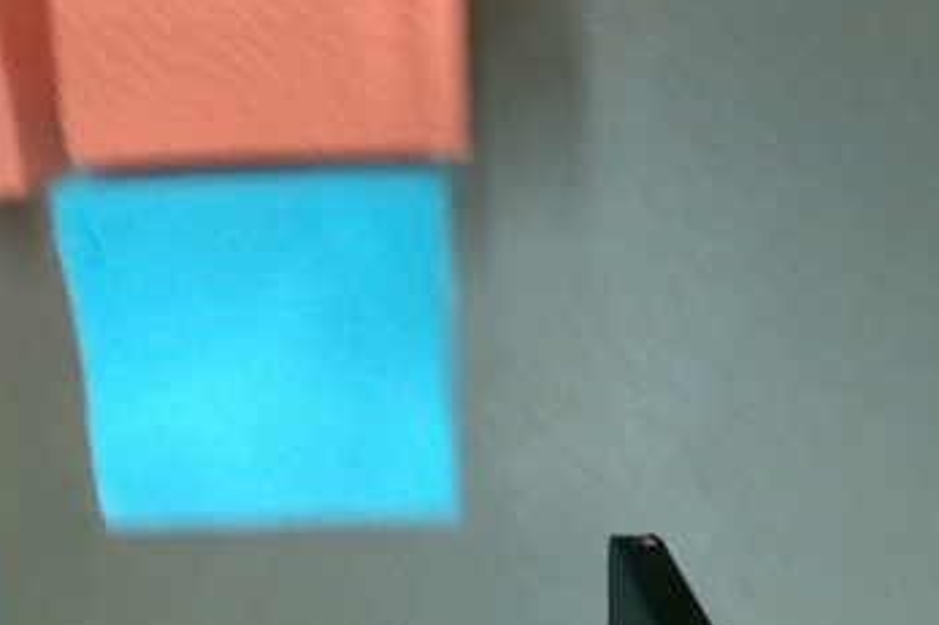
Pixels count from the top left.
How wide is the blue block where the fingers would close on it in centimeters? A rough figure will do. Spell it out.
Six centimetres
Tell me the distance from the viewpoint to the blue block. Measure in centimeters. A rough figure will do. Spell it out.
Sixteen centimetres
